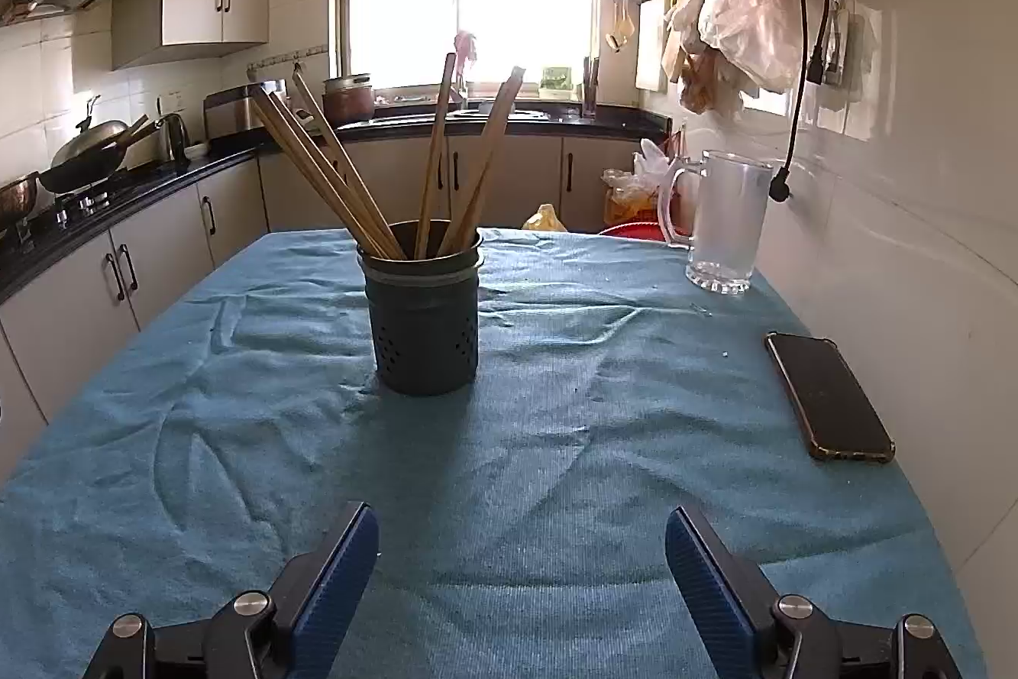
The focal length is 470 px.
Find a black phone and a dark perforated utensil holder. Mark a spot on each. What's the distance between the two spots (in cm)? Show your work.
Black phone: at (841, 427), depth ≈ 29.0 cm
Dark perforated utensil holder: at (421, 302), depth ≈ 27.6 cm
Gap across the image ≈ 30.9 cm
Depth gap = 29.0 - 27.6 = 1.4 cm
Total distance = √(gap across the image² + depth gap²) = √(30.9² + 1.4²) = 30.9 cm
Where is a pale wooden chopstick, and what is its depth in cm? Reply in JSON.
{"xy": [366, 199], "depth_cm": 28.3}
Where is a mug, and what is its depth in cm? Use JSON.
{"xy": [730, 199], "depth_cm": 43.7}
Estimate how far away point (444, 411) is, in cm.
30.9
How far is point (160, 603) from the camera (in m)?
0.17
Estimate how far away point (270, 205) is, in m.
1.48
